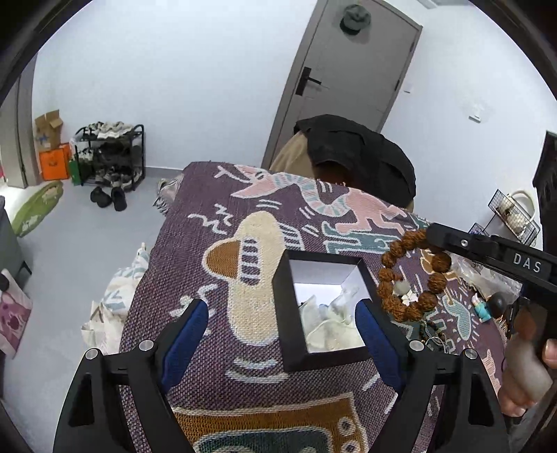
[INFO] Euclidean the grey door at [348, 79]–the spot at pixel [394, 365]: 1793 mm
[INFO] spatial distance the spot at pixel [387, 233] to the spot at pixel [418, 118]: 1315 mm
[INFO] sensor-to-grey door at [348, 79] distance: 1225 mm
